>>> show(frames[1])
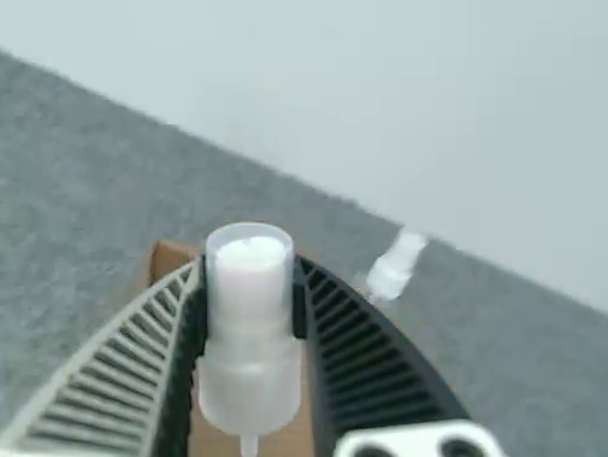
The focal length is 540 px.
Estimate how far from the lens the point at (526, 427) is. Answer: Around 43.6 cm
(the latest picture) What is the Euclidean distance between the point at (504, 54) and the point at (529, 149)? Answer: Around 10.3 cm
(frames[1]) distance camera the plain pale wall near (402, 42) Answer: Around 45.2 cm
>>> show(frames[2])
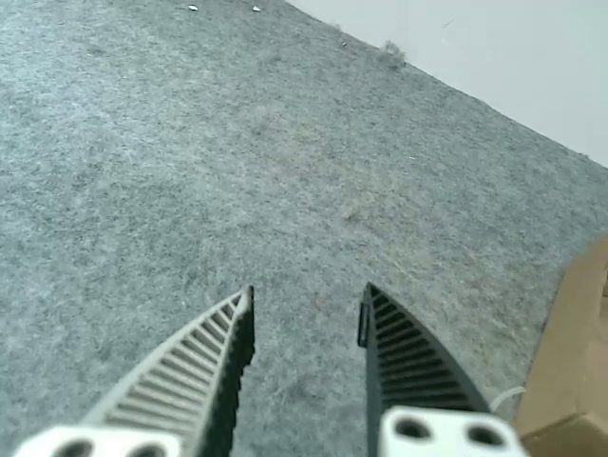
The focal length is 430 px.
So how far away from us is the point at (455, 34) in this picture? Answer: Around 37.4 cm
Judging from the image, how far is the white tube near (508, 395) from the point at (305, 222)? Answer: Around 13.6 cm
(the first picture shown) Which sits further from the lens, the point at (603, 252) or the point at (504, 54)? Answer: The point at (603, 252)
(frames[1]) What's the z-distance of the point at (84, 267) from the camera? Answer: Around 34.9 cm
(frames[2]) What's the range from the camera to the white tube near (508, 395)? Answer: Around 20.9 cm
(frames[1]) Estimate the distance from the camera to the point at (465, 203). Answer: Around 56.3 cm
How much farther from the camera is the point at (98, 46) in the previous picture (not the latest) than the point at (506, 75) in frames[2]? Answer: 10.3 cm
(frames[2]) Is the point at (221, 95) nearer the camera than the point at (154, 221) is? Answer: No
